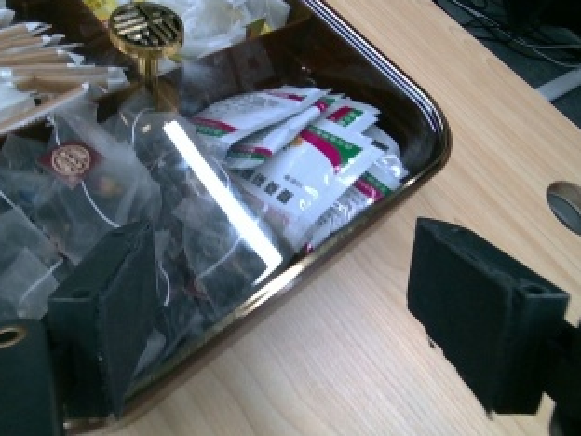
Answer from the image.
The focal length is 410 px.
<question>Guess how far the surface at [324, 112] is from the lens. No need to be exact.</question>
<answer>24 centimeters.</answer>
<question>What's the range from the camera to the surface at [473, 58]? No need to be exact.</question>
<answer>39 centimeters.</answer>
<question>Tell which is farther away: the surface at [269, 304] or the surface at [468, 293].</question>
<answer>The surface at [269, 304].</answer>
